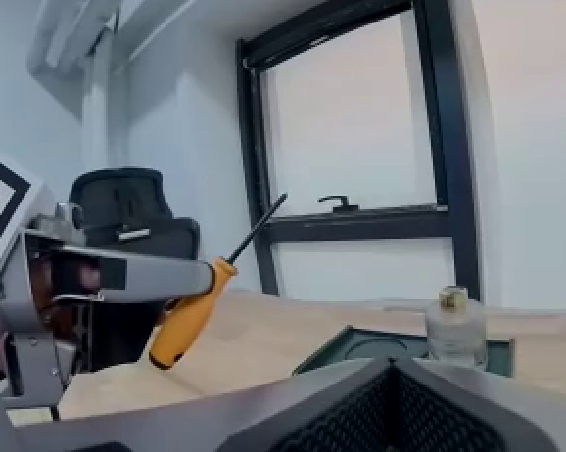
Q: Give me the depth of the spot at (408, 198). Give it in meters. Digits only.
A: 0.925
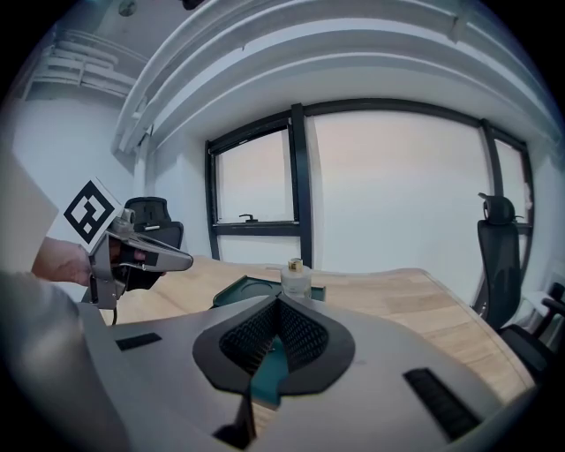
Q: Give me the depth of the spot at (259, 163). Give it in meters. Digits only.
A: 0.973
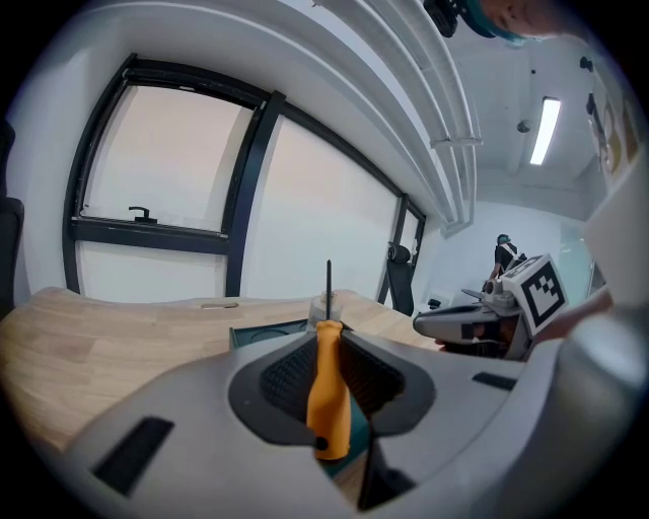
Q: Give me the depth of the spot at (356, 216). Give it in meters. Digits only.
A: 1.285
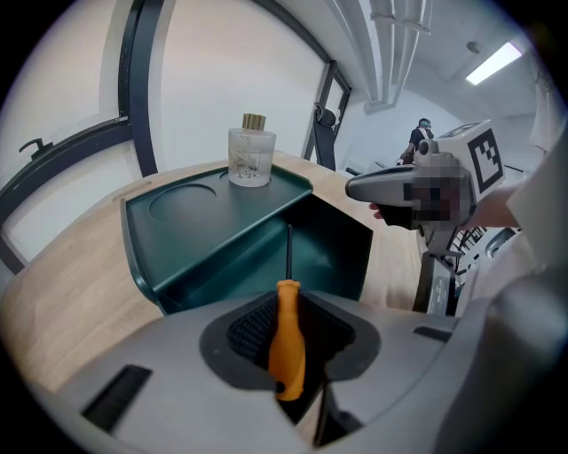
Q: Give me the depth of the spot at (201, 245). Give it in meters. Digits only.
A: 0.102
